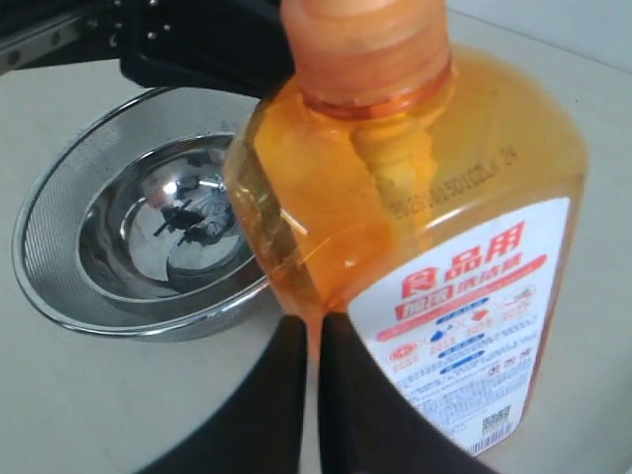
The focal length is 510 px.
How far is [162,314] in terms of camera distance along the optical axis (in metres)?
0.27

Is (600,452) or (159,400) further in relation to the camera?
(159,400)

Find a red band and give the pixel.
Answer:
[463,301]

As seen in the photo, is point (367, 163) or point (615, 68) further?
point (615, 68)

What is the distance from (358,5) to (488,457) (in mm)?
237

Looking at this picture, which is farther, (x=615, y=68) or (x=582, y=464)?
(x=615, y=68)

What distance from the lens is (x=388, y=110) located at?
0.364ft

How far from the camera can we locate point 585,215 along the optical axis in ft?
1.09

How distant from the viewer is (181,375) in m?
0.32

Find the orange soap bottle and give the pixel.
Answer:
[329,225]

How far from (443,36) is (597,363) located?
0.760 ft

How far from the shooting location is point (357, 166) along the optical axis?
0.371 feet

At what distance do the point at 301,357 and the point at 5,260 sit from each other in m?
0.40

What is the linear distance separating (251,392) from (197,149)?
314 millimetres

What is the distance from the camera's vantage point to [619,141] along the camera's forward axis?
0.36m

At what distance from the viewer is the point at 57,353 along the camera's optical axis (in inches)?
13.77

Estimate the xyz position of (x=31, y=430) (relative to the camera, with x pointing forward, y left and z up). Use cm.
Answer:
(31.9, 17.3, -11.7)

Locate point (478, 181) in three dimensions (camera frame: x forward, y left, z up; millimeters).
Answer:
(113, -36, 12)

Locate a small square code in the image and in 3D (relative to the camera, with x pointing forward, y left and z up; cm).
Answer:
(494, 423), at (22.8, -7.8, -8.1)

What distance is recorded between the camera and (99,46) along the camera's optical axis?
0.600 ft
